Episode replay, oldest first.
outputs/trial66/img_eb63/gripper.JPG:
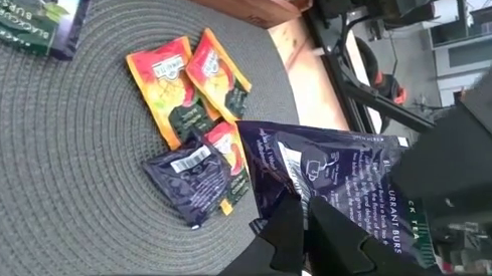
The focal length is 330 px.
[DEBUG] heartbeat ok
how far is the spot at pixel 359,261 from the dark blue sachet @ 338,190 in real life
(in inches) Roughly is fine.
2 in
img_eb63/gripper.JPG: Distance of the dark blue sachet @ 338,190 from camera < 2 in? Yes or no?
No
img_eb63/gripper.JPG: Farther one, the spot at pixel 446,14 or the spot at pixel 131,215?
The spot at pixel 446,14
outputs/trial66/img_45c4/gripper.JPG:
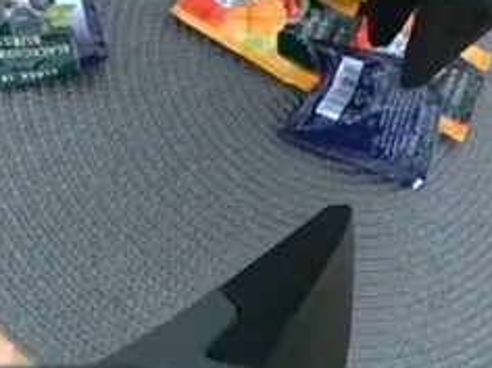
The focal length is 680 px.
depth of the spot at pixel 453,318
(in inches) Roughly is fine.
12 in
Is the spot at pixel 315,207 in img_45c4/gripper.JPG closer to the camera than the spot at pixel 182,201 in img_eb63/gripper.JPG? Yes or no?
No
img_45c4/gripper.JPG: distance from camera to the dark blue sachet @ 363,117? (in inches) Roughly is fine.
12 in
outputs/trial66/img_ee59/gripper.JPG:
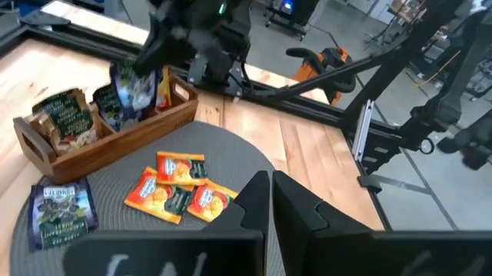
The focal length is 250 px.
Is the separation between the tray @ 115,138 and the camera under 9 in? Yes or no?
No
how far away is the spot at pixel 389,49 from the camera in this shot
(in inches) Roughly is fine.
21 in
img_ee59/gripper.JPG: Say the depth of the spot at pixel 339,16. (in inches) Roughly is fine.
202 in
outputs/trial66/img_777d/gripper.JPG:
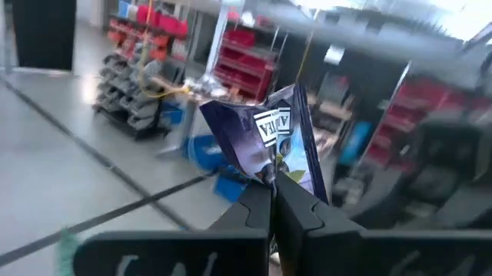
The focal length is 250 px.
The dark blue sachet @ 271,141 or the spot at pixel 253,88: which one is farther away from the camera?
The spot at pixel 253,88
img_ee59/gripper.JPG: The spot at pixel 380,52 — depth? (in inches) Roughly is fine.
21 in
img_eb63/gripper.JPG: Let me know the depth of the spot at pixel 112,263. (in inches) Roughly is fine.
9 in
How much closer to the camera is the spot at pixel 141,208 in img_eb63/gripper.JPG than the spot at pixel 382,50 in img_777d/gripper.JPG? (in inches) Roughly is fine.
145 in
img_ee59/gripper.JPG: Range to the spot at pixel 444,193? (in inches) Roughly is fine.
87 in
